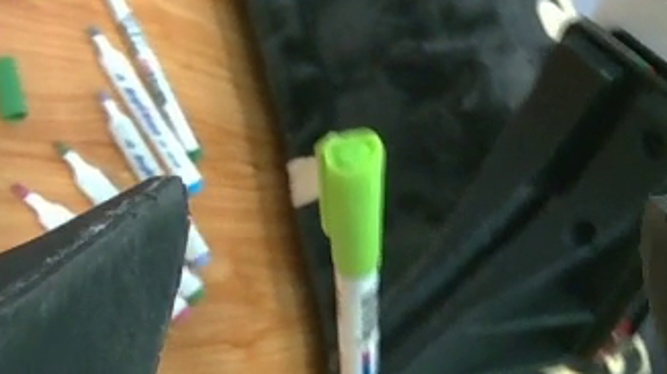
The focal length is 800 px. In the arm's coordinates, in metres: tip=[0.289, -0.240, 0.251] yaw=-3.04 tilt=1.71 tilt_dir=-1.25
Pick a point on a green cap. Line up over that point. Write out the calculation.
Green cap: pixel (350, 158)
Where the gripper would land: below the image
Offset right in the image ≈ -0.009 m
Offset up in the image ≈ 0.012 m
Image right, in the arm's axes = (cos(yaw), sin(yaw)) = (cos(-3.04), sin(-3.04)) = (-0.995, -0.101)
Image up, in the arm's axes = (-sin(yaw), cos(yaw)) = (0.101, -0.995)
Move = offset right × image right + offset up × image up = -0.009 × (-0.995, -0.101) + 0.012 × (0.101, -0.995) = (0.010, -0.011) m
New position = tip + move = (0.289, -0.240) + (0.010, -0.011) = (0.299, -0.251) m
Distance to move = √(0.010² + (-0.011)²) = 0.015 m
Lined up before moving (within 0.02 m)? 0.015 < 0.02, so yes
